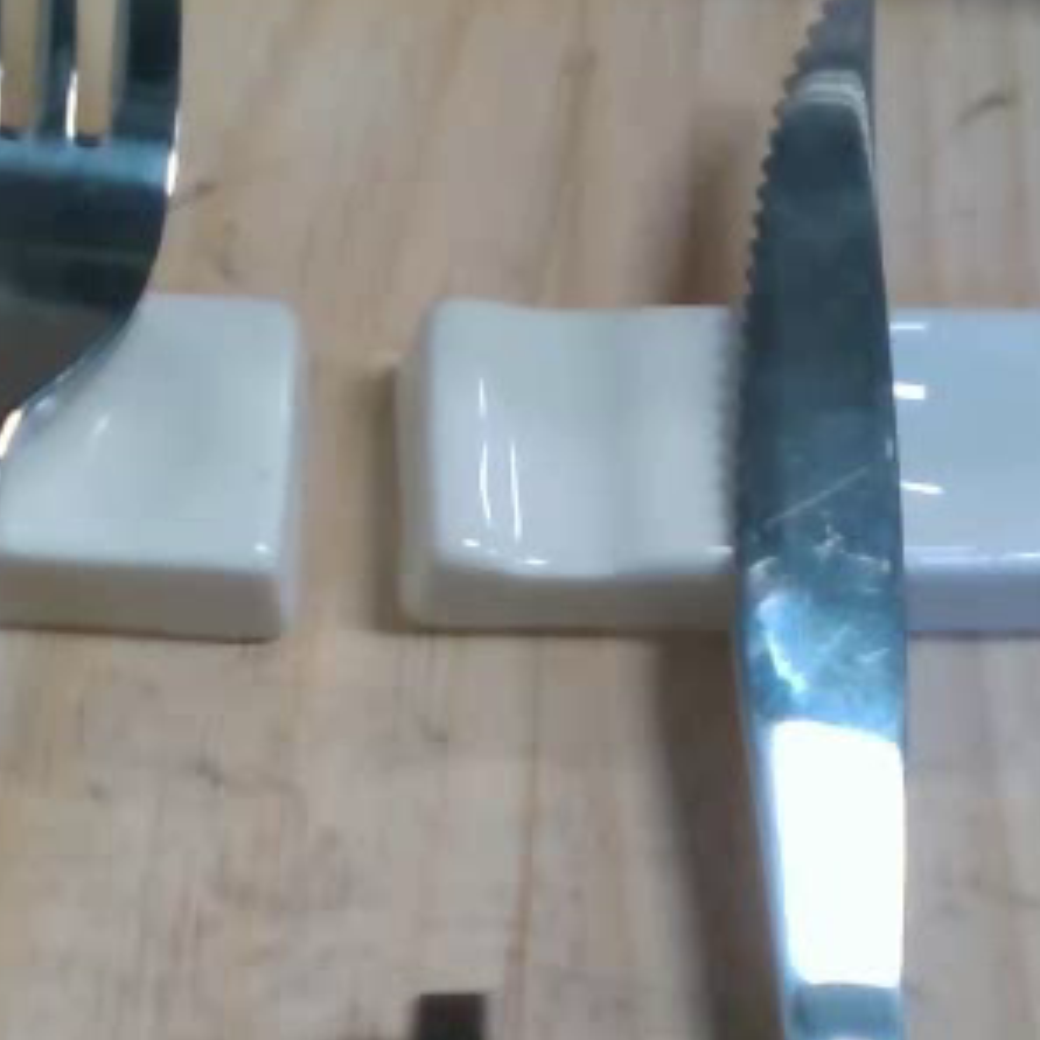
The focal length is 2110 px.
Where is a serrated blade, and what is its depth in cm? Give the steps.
Position in the image: (817, 442)
Opposite edges: (744, 695), (905, 693)
Size in the image = √((905 - 744)² + (695 - 693)²) = 161 px
Actual size ≈ 1.6 cm
Distance from the camera = focal length · actual size / size in the image = 2110 · 1.6 / 161 = 21.0 cm
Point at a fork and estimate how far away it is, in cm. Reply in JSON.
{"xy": [1, 243], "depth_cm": 21.3}
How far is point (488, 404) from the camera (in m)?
0.220
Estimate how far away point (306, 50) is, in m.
0.251
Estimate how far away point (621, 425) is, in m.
0.220
